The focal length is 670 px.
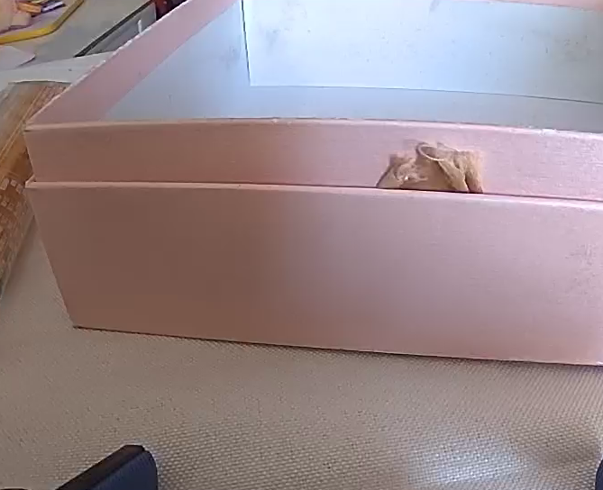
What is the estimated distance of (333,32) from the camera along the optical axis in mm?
329

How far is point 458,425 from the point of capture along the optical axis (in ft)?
0.520

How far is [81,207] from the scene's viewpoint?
0.174 meters

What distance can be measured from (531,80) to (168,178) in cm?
22.5

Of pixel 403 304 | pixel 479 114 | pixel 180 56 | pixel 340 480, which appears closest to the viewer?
pixel 340 480

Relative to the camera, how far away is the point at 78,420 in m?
0.169

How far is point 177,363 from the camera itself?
0.186 metres

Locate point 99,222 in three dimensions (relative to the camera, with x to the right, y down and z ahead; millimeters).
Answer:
(-54, -7, 175)

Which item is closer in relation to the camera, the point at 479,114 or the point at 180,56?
the point at 180,56

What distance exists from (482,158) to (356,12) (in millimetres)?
201

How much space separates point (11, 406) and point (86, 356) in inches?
1.08

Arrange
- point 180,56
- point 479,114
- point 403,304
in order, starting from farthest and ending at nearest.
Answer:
point 479,114, point 180,56, point 403,304

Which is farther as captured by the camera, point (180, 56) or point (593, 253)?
point (180, 56)

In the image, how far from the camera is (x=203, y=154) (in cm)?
16.0

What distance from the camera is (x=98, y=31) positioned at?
974mm

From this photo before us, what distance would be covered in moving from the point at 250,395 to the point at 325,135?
70mm

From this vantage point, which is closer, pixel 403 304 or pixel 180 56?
pixel 403 304

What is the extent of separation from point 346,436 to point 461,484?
1.22 inches

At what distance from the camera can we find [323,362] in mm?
182

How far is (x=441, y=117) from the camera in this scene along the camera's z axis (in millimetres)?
308

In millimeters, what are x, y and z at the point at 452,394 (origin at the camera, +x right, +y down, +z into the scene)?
(39, 39, 167)

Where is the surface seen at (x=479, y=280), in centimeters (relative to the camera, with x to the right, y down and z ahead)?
(4.4, 0.8, 16.1)

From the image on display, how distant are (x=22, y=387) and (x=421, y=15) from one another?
0.247m
